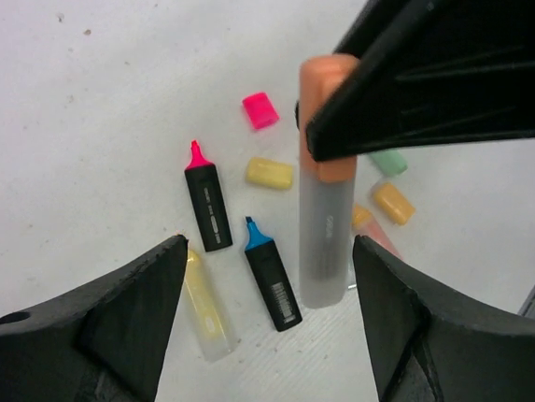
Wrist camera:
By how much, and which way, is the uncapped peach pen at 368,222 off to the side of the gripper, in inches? Right: 3.1 in.
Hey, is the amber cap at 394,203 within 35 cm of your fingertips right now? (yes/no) Yes.
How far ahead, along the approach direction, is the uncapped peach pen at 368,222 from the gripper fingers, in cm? 11.9 cm.
